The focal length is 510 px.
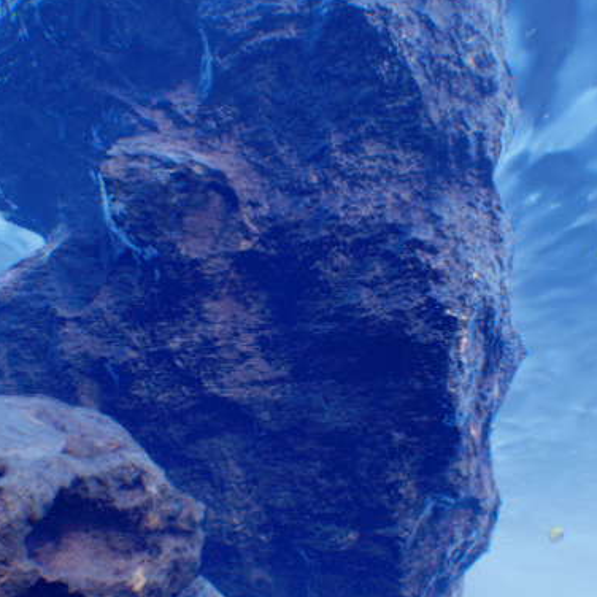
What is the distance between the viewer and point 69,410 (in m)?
4.87

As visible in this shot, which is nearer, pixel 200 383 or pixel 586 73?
pixel 200 383

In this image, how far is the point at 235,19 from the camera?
6.06 m

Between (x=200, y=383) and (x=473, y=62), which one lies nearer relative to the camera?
(x=200, y=383)

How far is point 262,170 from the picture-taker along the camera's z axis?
19.5ft

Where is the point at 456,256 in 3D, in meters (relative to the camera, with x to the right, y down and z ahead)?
(1.68, -0.42, 5.35)

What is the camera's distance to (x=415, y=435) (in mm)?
5137

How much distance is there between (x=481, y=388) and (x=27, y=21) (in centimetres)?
655

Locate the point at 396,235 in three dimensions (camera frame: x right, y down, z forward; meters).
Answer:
(1.04, -0.63, 5.39)

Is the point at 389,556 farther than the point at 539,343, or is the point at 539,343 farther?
the point at 539,343

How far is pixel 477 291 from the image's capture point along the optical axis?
5.20 meters

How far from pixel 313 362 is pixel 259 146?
2.53m

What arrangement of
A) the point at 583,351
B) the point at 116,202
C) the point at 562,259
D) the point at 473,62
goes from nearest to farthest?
the point at 116,202
the point at 473,62
the point at 562,259
the point at 583,351

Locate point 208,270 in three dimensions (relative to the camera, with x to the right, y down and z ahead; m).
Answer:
(-0.93, -0.26, 5.44)

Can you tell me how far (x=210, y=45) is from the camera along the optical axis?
6183 millimetres

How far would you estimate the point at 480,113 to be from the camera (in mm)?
6091

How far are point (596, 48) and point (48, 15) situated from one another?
7.90 m

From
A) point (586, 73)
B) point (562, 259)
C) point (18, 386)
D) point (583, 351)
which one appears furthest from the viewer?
point (583, 351)

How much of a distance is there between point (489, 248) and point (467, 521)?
130 inches

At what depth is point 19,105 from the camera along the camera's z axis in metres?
6.40

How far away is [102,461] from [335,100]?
4.40 m

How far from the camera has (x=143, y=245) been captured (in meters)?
5.39

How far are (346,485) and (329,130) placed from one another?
12.9ft
